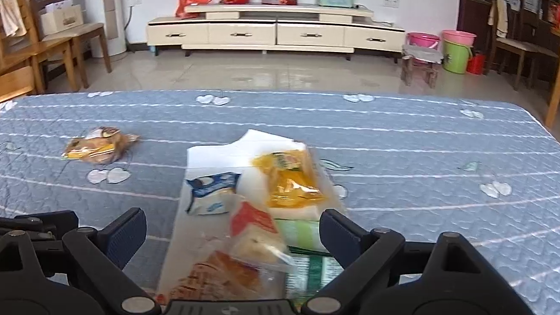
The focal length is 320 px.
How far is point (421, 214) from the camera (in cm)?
34.0
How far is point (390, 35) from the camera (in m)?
2.46
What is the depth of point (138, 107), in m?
0.65
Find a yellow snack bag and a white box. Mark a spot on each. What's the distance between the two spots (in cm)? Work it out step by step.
Yellow snack bag: at (292, 181), depth ~ 34.2 cm
White box: at (69, 17), depth ~ 214.3 cm
Offset across the image ~ 166.3 cm
Depth offset = 214.3 - 34.2 = 180.1 cm
Distance = sqrt(offset across the image**2 + depth offset**2) = sqrt(166.3**2 + 180.1**2) = 245.1 cm
